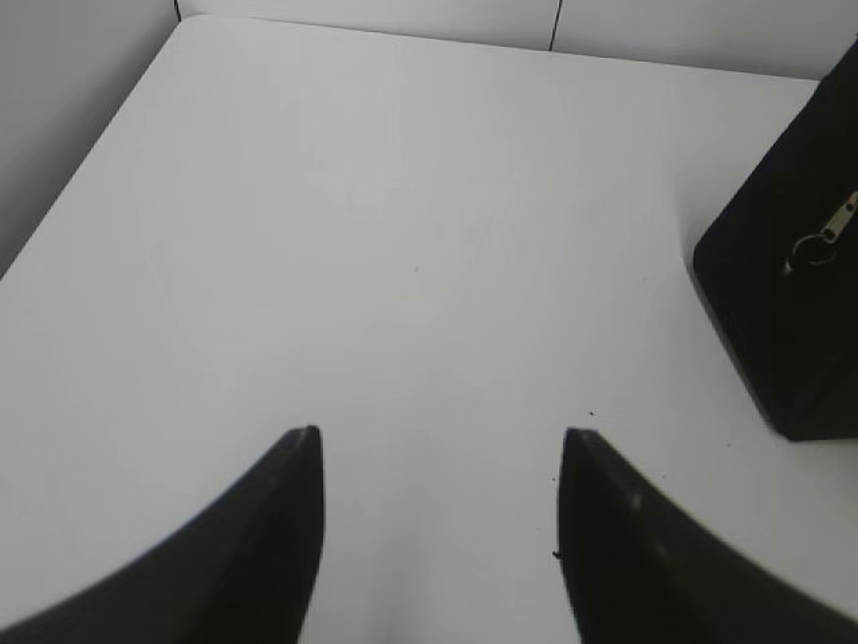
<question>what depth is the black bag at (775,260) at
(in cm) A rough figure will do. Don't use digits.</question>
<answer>thirty-nine centimetres</answer>
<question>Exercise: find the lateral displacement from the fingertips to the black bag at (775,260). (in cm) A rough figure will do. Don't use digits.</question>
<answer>twenty centimetres right</answer>
